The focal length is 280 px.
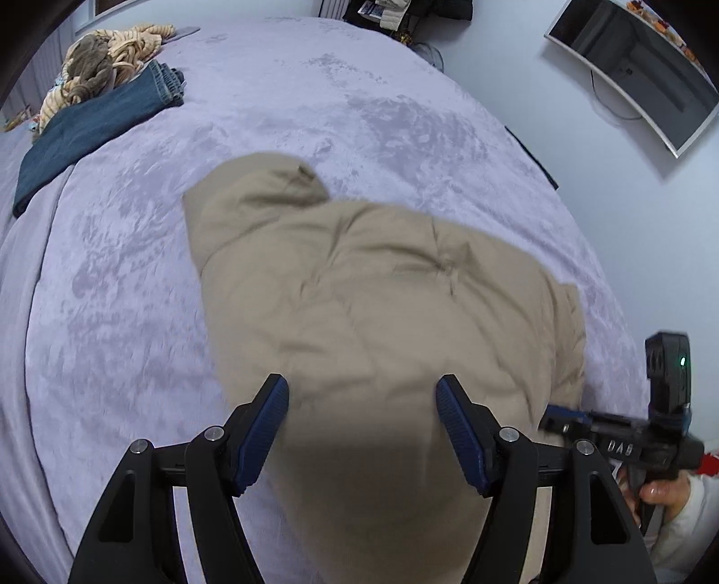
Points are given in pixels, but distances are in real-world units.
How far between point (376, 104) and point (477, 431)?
52.9cm

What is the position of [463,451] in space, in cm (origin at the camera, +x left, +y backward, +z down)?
(-3.3, -7.8, 4.7)

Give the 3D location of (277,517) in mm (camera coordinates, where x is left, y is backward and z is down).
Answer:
(67, -167, 169)

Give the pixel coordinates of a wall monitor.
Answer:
(638, 68)

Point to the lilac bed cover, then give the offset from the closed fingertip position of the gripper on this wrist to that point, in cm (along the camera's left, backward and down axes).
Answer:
(315, 103), offset (7.9, -24.5, -37.9)

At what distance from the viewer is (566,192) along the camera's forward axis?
899 millimetres

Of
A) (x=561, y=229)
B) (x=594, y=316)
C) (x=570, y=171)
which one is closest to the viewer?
(x=594, y=316)

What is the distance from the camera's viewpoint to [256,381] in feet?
0.411

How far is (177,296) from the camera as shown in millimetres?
213

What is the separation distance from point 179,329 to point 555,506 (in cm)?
26.7

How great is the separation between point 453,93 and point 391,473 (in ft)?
2.365

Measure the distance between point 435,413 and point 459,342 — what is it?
0.044 meters

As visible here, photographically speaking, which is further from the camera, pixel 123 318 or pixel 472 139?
pixel 472 139

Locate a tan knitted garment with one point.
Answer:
[135, 48]

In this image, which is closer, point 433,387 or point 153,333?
point 433,387

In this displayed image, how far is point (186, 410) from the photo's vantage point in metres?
0.182

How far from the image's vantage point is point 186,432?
17.5cm

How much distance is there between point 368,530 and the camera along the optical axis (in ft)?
0.313

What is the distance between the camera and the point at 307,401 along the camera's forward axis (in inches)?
4.58

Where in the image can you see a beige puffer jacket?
(373, 288)

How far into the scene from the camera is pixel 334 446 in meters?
0.108
